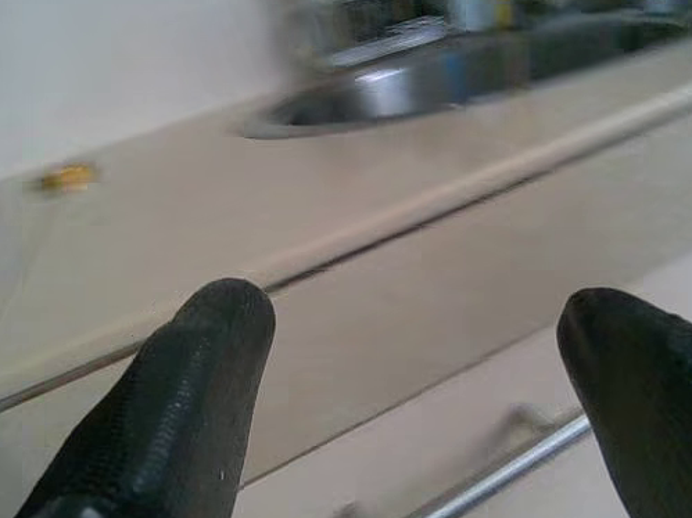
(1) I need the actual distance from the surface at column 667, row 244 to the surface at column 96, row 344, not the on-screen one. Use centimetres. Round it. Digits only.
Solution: 26
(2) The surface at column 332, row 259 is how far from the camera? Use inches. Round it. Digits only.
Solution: 8
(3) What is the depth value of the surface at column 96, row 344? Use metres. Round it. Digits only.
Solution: 0.19
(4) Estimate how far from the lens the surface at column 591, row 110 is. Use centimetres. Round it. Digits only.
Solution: 26
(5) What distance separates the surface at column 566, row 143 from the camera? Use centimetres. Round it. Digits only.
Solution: 23
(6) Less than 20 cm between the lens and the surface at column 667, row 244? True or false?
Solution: false
